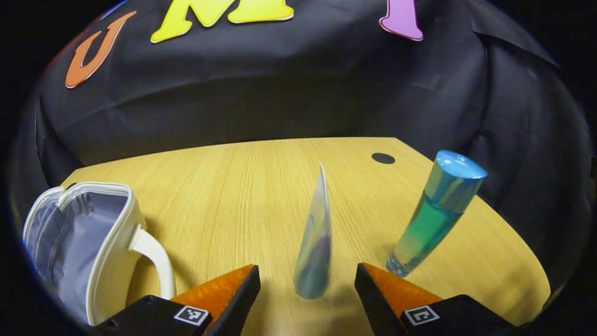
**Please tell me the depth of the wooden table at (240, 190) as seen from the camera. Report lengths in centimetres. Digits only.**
30.1

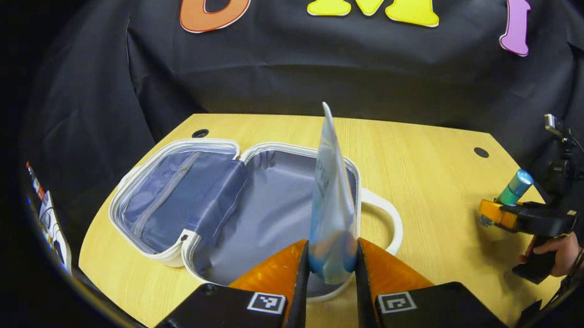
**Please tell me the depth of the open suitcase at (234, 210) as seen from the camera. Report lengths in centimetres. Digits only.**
32.1

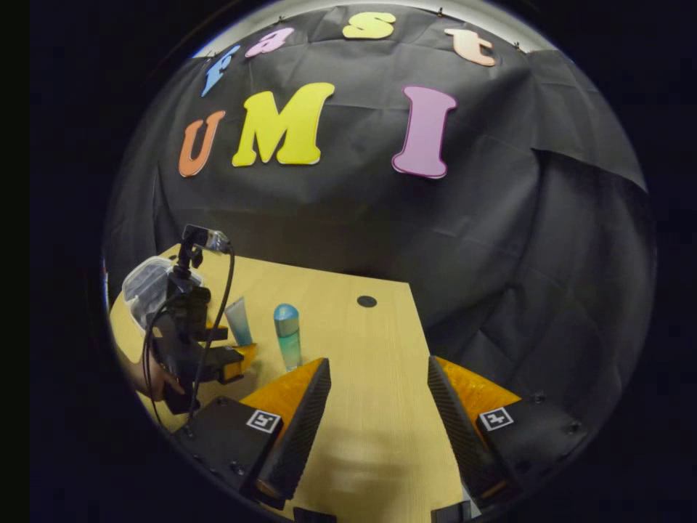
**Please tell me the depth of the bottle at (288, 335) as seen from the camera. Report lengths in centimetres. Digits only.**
31.1

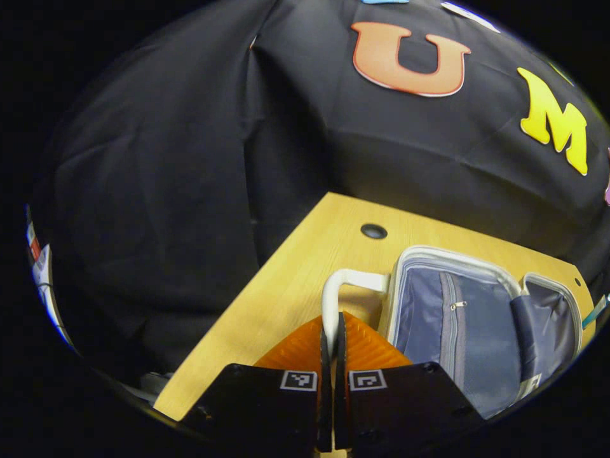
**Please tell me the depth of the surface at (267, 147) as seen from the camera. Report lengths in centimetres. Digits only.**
48.5

